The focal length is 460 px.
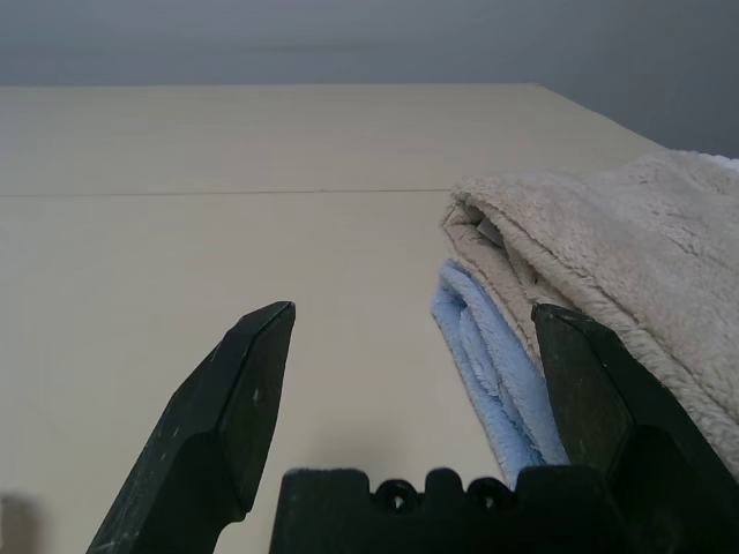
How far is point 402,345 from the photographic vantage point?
0.755 ft

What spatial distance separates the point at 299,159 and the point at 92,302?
11.02 inches

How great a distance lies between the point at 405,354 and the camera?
22.5 centimetres

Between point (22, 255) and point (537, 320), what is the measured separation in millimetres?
344

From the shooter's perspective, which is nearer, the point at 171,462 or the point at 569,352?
the point at 171,462

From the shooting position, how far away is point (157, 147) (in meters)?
0.537

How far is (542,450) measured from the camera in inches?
5.41

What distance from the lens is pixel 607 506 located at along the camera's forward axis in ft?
0.200

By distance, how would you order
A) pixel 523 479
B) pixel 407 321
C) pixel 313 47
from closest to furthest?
1. pixel 523 479
2. pixel 407 321
3. pixel 313 47

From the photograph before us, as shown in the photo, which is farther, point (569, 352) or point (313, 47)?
point (313, 47)

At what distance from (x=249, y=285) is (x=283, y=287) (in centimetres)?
2.1

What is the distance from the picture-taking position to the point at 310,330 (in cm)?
24.1

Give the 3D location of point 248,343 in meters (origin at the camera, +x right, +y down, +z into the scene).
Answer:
(-0.024, 0.014, 0.095)

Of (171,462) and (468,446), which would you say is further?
(468,446)

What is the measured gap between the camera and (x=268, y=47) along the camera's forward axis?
2.587 feet

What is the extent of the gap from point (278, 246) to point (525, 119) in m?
0.470

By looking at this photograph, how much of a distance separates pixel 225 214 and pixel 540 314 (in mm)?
301

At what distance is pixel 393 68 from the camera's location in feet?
2.717

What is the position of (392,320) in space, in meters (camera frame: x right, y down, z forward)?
(0.015, 0.023, 0.248)

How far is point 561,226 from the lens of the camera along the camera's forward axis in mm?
171

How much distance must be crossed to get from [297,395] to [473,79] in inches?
32.04

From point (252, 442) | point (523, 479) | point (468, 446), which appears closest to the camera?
point (523, 479)

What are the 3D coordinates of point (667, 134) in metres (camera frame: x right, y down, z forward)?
(0.664, -0.312, 0.989)
